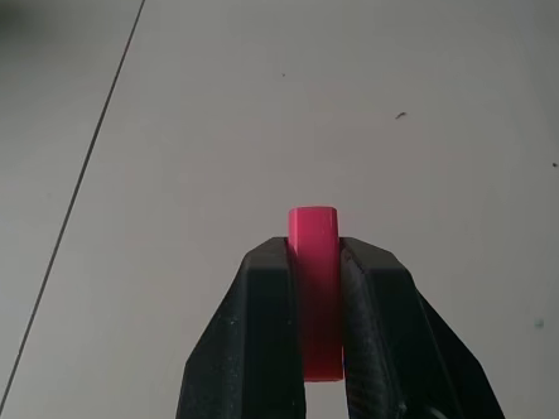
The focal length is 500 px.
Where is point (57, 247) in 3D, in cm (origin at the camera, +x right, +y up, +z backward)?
(-9.6, -1.7, -21.0)

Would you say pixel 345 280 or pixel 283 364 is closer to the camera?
pixel 283 364

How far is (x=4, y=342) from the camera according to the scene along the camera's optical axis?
0.614ft

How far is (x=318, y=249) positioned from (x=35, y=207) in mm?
175

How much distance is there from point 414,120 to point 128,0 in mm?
192

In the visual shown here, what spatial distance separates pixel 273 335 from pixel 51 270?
166mm

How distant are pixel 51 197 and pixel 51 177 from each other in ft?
0.04

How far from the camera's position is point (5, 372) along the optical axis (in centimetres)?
18.1

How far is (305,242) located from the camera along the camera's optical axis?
93mm

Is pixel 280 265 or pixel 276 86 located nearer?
pixel 280 265

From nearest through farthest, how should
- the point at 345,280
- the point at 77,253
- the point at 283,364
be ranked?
the point at 283,364
the point at 345,280
the point at 77,253

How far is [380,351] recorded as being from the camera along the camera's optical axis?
0.215 feet

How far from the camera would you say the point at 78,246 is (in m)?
0.21

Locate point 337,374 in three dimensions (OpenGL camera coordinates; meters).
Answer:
(0.010, -0.029, -0.088)

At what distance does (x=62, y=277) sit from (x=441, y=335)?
17.4 centimetres

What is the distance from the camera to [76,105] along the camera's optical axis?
0.26 m

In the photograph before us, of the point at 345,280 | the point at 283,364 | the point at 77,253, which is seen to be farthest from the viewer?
the point at 77,253

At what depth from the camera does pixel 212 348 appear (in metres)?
0.07

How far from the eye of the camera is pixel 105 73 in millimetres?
268

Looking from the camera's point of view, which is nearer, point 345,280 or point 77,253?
point 345,280

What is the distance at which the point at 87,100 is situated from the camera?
0.26 metres

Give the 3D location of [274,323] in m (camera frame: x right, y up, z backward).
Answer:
(-0.001, -0.016, -0.068)

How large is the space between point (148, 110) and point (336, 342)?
0.641 feet
